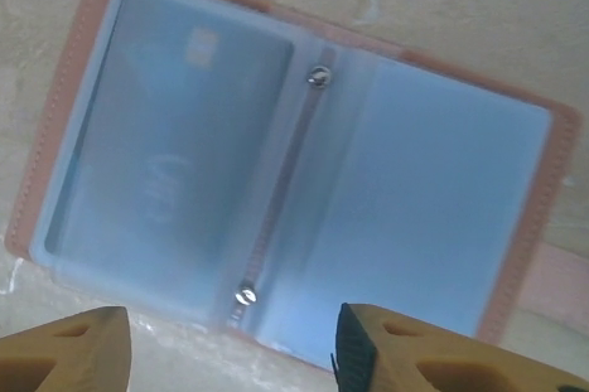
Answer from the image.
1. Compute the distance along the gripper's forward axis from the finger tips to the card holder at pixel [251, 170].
about 6.7 cm
